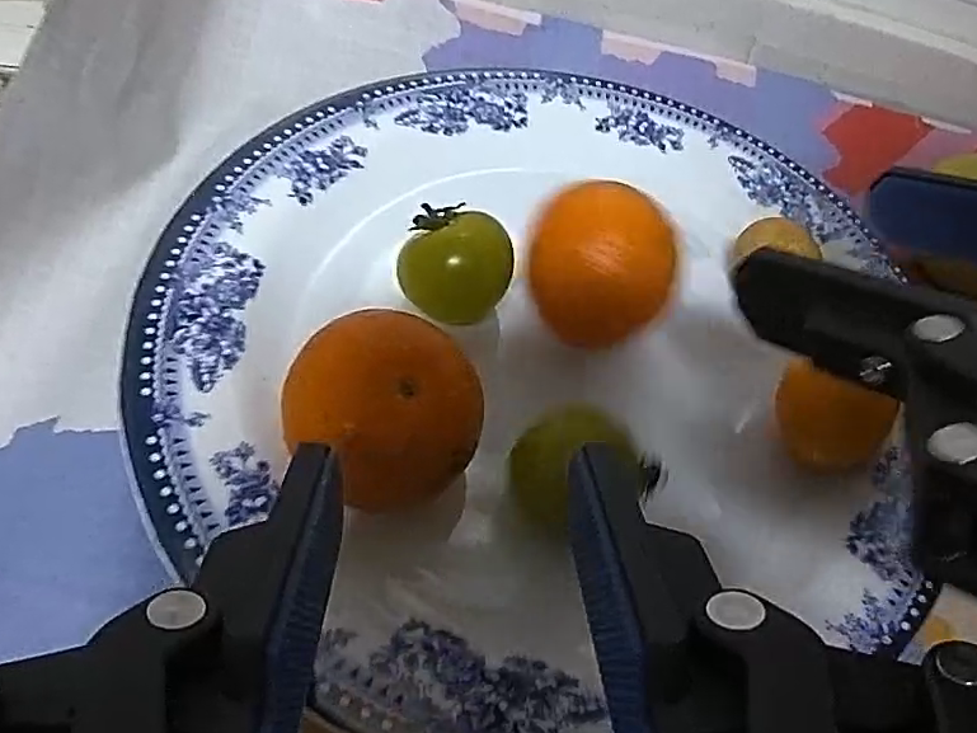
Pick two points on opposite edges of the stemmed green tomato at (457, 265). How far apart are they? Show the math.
Real size ≈ 2.8 cm
Endpoints: (411, 238), (505, 293)
Apparent size = sqrt((505 - 411)^2 + (293 - 238)^2) = 109 px
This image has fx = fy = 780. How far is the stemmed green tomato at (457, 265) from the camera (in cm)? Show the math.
Distance = focal length * real size / apparent size = 780 * 2.8 / 109 = 20.0 cm
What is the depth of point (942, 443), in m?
0.077
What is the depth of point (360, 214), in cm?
22.0
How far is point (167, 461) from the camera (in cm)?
15.4
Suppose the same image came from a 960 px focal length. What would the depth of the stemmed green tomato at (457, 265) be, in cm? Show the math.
Distance = focal length * real size / apparent size = 960 * 2.8 / 109 = 24.7 cm
